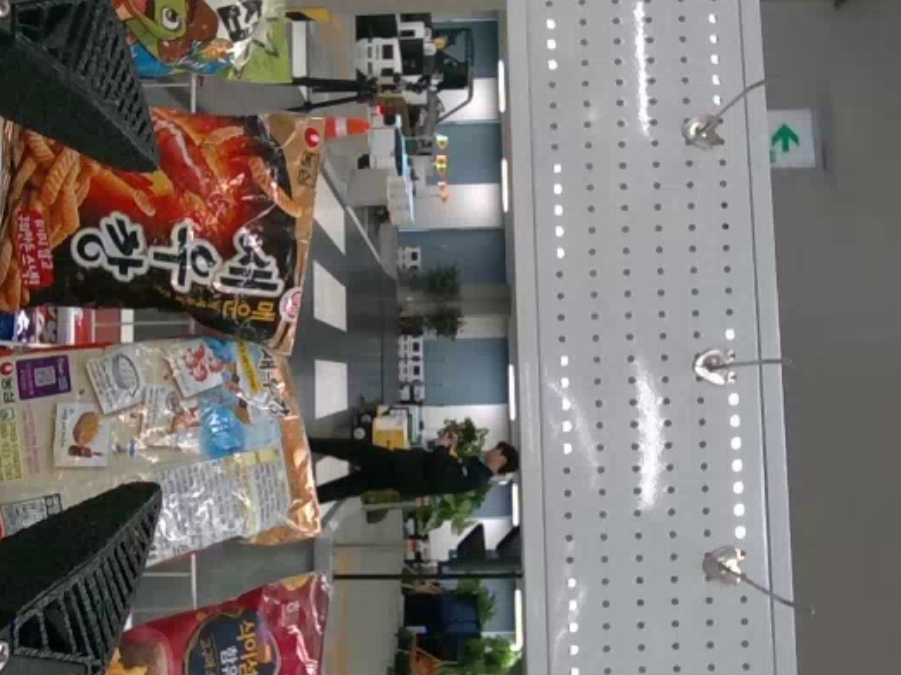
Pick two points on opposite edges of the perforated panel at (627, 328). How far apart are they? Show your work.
True size ≈ 19.0 cm
Edge pixels: (519, 332), (779, 323)
Size in the image = √((779 - 519)² + (332 - 323)²) = 260 px
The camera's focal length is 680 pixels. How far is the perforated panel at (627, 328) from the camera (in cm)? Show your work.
Distance = focal length · true size / size in the image = 680 · 19.0 / 260 = 49.7 cm
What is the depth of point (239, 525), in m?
0.459
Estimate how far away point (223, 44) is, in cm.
49.4
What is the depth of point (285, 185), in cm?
47.3
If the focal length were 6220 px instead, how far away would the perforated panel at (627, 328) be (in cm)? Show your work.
Distance = focal length · true size / size in the image = 6220 · 19.0 / 260 = 454.5 cm
